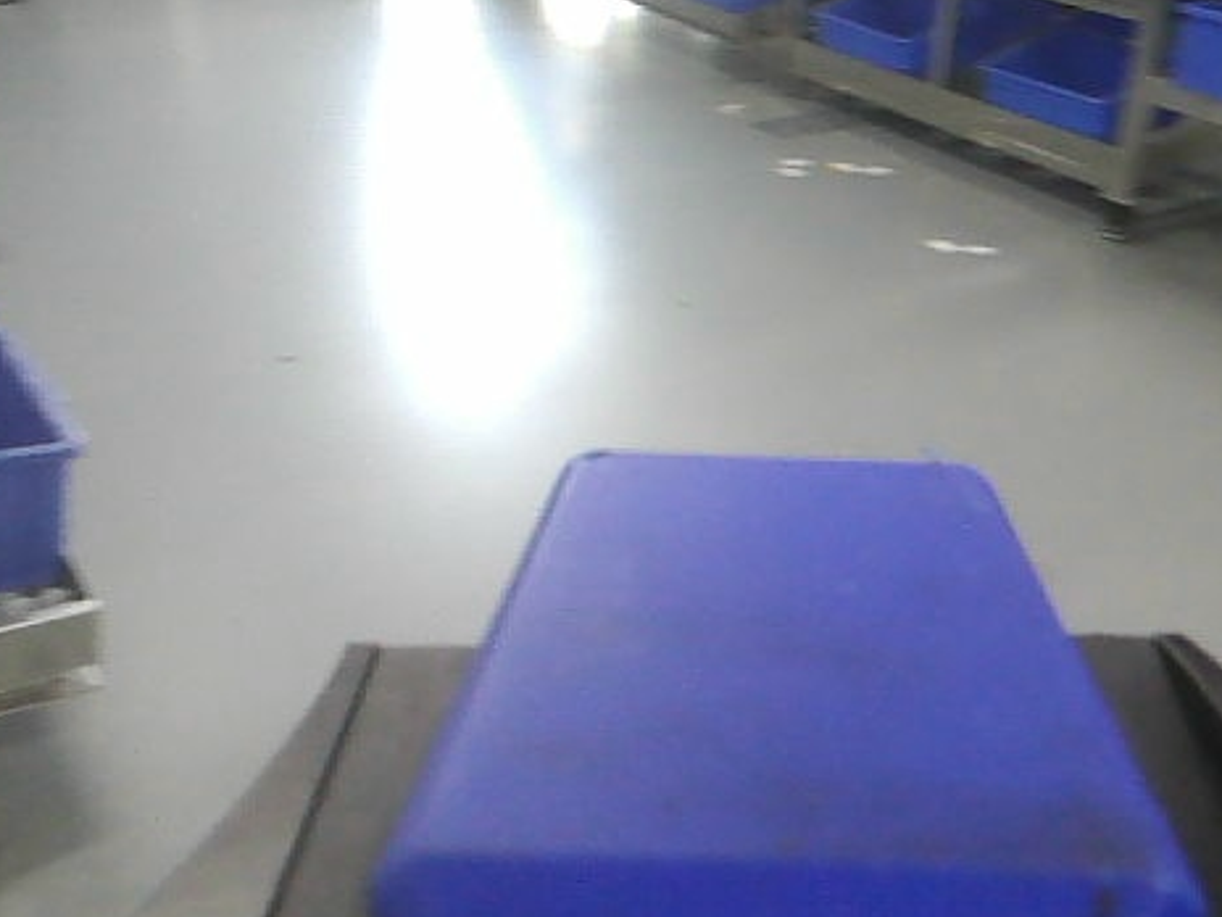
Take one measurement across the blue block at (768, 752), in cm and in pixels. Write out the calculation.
Physical size ~ 4.1 cm
Edges: (433, 752), (1125, 752)
Size in pixels = 1125 - 433 = 692 px
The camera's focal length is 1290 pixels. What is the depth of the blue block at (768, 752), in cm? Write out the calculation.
Depth = focal length * physical size / size in pixels = 1290 * 4.1 / 692 = 7.6 cm
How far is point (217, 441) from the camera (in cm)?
203.1
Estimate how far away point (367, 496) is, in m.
1.936
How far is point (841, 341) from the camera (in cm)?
245.2
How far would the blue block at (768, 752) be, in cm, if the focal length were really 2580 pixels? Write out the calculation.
Depth = focal length * physical size / size in pixels = 2580 * 4.1 / 692 = 15.3 cm
